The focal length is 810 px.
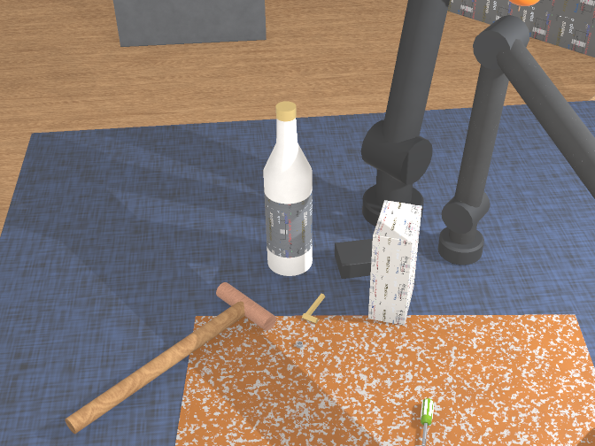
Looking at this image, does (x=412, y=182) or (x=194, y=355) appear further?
(x=412, y=182)

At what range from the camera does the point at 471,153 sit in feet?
4.075

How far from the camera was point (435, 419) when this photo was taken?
111.2cm

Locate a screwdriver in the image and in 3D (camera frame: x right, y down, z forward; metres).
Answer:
(426, 416), at (0.175, 0.263, 1.097)

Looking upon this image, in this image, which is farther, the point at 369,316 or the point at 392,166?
the point at 392,166

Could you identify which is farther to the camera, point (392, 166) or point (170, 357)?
point (392, 166)

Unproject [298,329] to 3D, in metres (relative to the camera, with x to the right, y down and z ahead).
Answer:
(0.002, 0.165, 1.251)

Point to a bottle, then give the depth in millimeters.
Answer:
(288, 199), 1252 millimeters

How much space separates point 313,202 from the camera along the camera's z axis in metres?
1.511

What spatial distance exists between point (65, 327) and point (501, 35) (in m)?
0.779

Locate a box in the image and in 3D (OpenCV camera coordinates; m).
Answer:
[394, 261], at (0.142, 0.056, 1.181)

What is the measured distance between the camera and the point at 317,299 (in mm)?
1291

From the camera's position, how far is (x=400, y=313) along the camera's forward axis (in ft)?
4.070

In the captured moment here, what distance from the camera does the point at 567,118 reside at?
40.41 inches

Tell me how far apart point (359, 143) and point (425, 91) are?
36.3cm

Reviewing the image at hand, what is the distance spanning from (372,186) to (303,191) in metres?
0.269

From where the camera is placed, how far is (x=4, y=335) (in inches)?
49.32

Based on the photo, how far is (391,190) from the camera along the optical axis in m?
1.411

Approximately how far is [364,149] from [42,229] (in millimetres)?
589

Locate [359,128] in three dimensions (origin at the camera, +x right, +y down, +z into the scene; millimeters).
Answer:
(130, -200, 1713)

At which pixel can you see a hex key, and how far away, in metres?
(312, 309), 1.274 metres
